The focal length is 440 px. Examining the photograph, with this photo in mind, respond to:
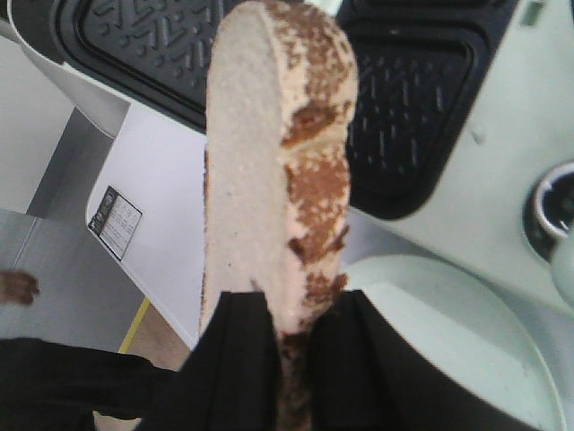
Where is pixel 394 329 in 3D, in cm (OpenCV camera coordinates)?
(2.3, 2.6, 9.3)

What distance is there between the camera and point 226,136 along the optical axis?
12.5 centimetres

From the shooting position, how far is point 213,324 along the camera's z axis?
0.096 m

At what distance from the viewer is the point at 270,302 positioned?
0.335 ft

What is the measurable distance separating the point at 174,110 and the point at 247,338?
0.817 ft

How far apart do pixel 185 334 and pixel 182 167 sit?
198 millimetres

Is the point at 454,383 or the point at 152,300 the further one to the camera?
the point at 152,300

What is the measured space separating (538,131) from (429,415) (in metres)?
0.194

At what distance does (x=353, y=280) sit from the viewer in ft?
1.043

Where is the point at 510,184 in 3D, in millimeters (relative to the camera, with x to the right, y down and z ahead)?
(112, -10, 220)

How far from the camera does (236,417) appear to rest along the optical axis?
0.071 m

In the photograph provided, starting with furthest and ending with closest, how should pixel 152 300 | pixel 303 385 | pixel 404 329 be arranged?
pixel 152 300 > pixel 404 329 > pixel 303 385

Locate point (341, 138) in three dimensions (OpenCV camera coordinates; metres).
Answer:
(0.012, -0.014, 0.092)

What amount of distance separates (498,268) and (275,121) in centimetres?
17.1

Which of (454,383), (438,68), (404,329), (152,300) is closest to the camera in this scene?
(454,383)

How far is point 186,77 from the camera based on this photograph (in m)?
0.308

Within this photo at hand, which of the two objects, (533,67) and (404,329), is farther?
(404,329)

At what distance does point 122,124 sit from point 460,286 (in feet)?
1.976

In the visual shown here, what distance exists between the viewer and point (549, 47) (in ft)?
0.738

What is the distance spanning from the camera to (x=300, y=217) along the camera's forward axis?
0.089 metres

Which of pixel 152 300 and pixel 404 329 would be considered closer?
pixel 404 329

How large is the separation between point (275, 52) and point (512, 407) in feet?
0.796

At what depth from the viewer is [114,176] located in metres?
0.652
